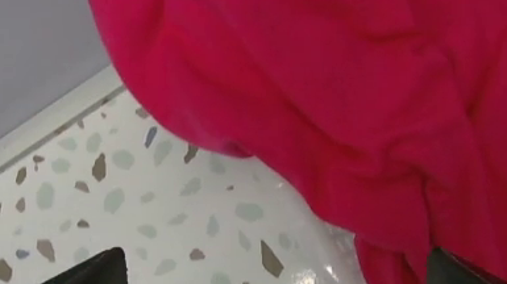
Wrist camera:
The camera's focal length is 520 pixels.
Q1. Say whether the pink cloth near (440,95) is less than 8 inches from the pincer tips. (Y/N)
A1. Y.

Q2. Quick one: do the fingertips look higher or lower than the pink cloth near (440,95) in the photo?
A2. Lower.

